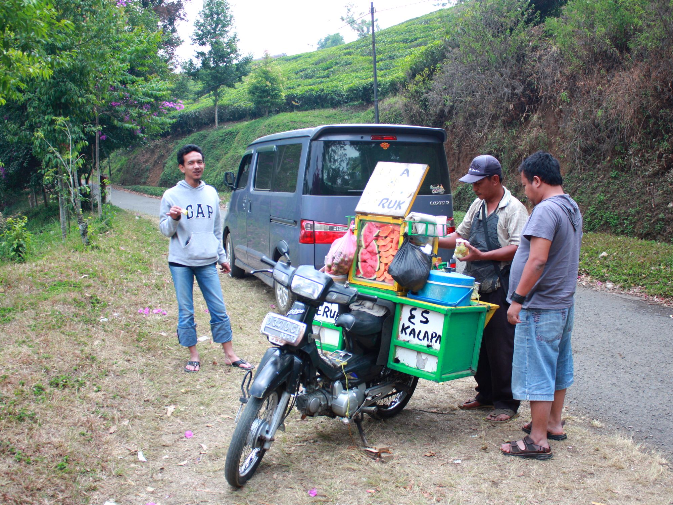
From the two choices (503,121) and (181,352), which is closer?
(181,352)

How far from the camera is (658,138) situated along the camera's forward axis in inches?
406

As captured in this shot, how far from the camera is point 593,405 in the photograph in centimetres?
416

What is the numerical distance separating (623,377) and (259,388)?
11.3 ft

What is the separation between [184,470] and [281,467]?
59cm

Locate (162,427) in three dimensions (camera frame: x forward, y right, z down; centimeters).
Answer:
(383, -123, 124)

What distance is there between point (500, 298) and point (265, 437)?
195cm

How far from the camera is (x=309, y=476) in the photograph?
318 cm

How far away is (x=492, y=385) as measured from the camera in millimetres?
3989

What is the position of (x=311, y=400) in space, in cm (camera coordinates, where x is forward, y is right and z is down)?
(324, -15, 89)

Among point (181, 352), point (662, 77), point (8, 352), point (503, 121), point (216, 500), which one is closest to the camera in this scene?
point (216, 500)

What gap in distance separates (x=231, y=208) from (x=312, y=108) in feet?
95.0

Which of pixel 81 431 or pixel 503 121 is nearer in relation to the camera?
pixel 81 431

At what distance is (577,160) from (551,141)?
1.55 metres

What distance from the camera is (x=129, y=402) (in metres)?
4.09

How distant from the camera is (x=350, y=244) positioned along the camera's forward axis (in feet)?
12.5

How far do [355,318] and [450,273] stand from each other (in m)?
0.69

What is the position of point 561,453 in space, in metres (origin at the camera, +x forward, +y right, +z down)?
(3.39, 1.43, 1.28)

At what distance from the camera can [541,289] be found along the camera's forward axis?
3.24 metres

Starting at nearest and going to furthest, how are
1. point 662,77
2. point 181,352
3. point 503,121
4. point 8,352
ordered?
point 8,352 → point 181,352 → point 662,77 → point 503,121

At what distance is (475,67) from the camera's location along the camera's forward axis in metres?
15.7

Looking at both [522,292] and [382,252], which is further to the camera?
[382,252]

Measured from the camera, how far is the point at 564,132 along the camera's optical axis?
12.7m
